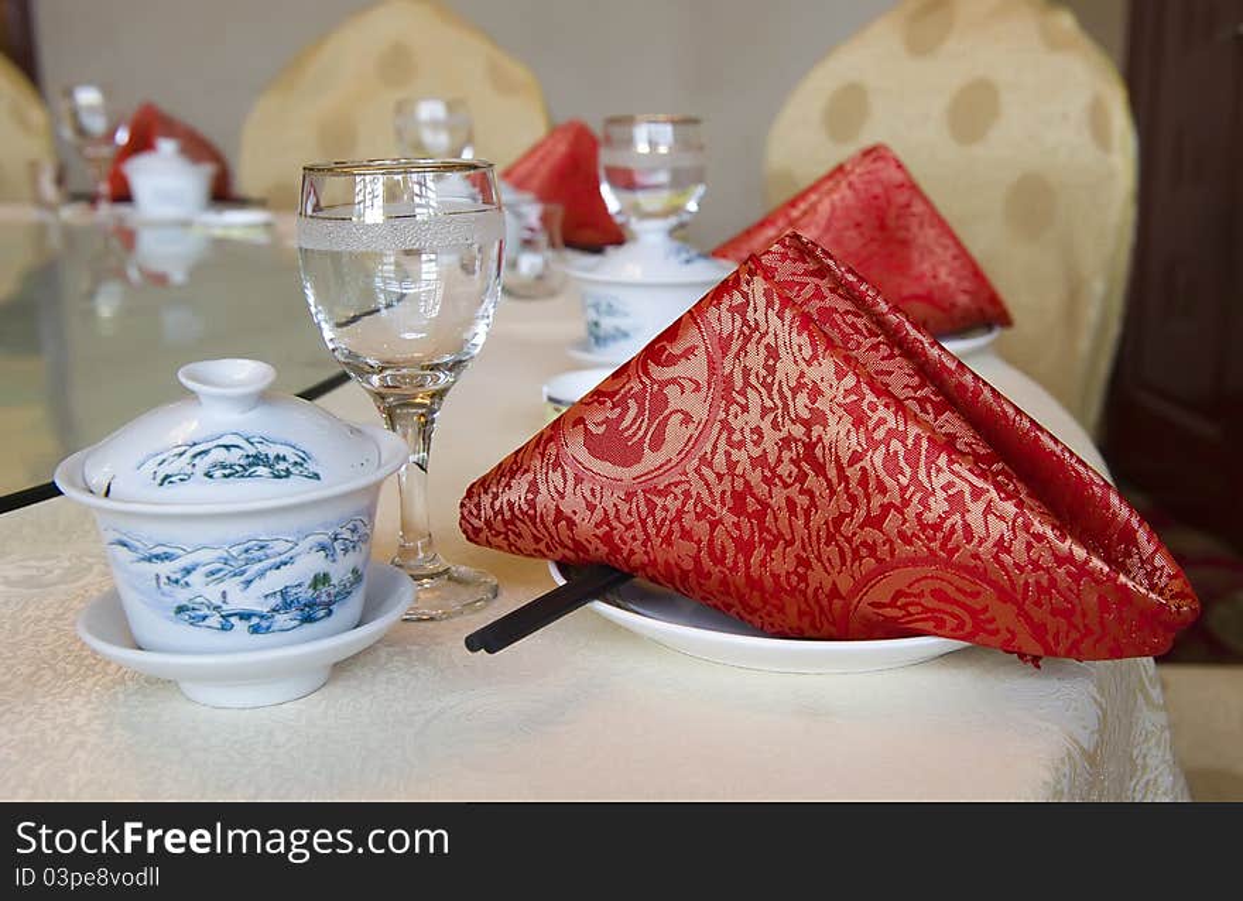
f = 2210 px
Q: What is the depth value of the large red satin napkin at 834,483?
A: 69.5 centimetres
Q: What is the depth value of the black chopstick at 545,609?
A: 69.8 centimetres
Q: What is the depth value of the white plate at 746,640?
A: 69.2 centimetres
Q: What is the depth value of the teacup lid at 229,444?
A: 67.5 centimetres
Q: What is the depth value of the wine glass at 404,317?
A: 75.5 centimetres
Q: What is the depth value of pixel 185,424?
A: 68.0 centimetres
